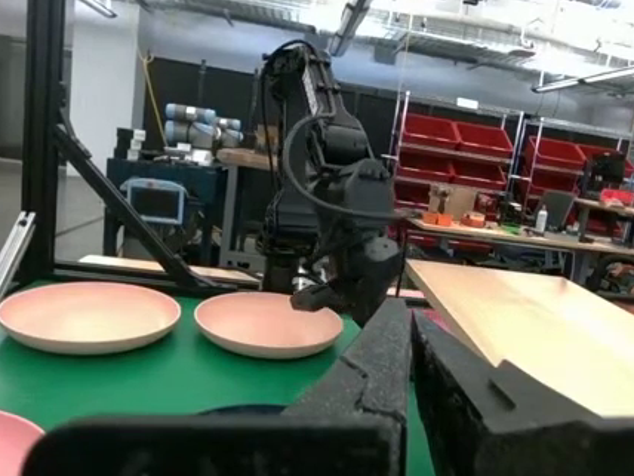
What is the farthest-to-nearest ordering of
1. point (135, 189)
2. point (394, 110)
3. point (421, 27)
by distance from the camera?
point (421, 27) → point (394, 110) → point (135, 189)

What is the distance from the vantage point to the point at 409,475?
1.289 ft

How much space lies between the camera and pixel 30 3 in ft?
2.145

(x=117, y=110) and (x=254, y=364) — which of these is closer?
(x=254, y=364)

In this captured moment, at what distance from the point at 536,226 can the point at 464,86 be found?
7.483 ft

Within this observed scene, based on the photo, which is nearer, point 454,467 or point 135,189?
point 454,467

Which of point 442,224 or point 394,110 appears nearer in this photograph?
point 442,224

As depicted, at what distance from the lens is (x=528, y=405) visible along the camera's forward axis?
6.0 cm

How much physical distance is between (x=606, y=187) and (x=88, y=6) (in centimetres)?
508.4

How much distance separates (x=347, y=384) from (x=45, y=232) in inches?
29.74

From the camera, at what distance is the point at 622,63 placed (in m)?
4.516

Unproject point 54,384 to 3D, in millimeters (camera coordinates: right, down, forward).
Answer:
(-241, 135, 461)

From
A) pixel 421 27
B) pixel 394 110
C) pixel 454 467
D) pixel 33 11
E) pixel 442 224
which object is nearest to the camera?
pixel 454 467

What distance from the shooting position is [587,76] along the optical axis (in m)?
4.520

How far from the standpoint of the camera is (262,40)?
5021 millimetres

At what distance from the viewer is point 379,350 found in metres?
0.079

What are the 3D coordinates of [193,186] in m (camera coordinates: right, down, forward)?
(-0.649, -0.276, 2.604)

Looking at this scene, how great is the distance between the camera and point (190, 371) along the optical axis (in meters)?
0.515

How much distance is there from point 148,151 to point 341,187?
237.5 centimetres

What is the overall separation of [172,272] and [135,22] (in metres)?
4.918

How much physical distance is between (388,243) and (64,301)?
415mm

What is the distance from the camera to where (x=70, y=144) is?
687 millimetres

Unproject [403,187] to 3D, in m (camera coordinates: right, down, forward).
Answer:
(0.724, -0.417, 3.931)
